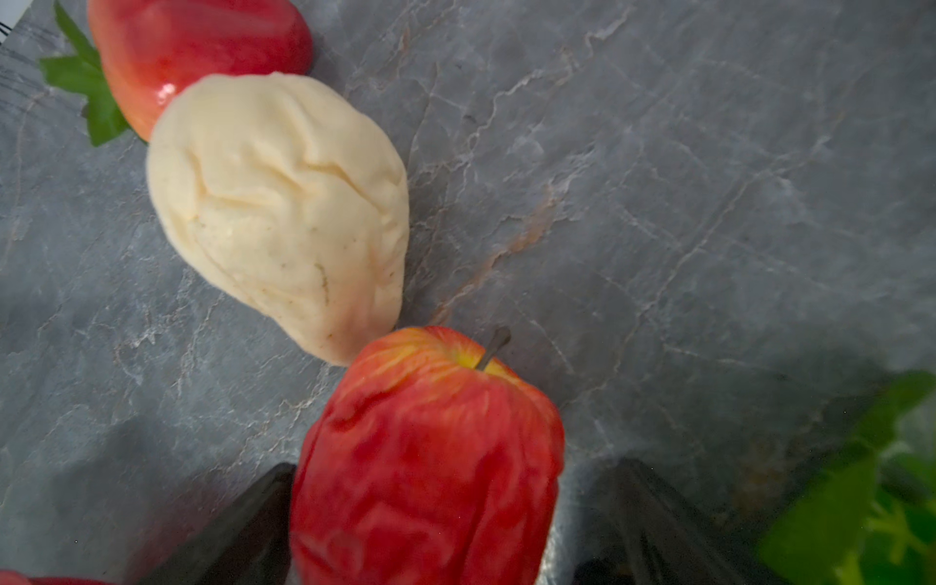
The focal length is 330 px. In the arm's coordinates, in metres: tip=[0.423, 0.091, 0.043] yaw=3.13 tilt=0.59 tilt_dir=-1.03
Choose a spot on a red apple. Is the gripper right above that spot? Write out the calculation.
Red apple: pixel (425, 430)
Spot straight below the gripper: (453, 477)
Error right in the picture ≈ 0.004 m
Error up in the picture ≈ 0.023 m
Picture right, in the arm's axes = (cos(yaw), sin(yaw)) = (cos(3.13), sin(3.13)) = (-1.000, 0.012)
Picture up, in the arm's axes = (-sin(yaw), cos(yaw)) = (-0.012, -1.000)
Move = error right * picture right + error up * picture up = 0.004 * (-1.000, 0.012) + 0.023 * (-0.012, -1.000) = (-0.004, -0.023) m
Target = tip + move = (0.423, 0.091) + (-0.004, -0.023) = (0.419, 0.068) m
Distance to move = sqrt((-0.004)^2 + (-0.023)^2) = 0.023 m
Lined up (within 0.02 m)? 0.023 >= 0.02, so no
